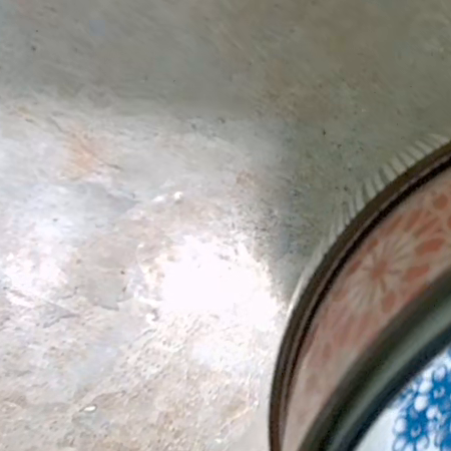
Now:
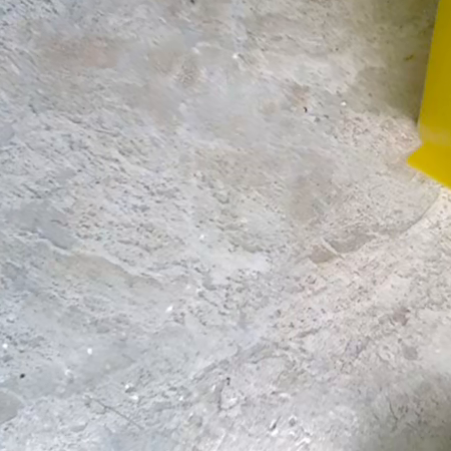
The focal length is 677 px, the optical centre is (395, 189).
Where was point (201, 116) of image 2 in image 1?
out of view
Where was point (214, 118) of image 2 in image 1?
out of view
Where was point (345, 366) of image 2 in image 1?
out of view
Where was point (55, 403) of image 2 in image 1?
out of view
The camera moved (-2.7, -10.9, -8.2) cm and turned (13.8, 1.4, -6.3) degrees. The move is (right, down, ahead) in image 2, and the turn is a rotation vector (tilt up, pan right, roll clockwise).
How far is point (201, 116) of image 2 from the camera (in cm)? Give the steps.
Match in image 1: out of view, so can't triangulate
Depth ≈ 21.0 cm
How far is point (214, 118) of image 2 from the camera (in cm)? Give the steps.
Match in image 1: out of view, so can't triangulate
Depth ≈ 21.1 cm
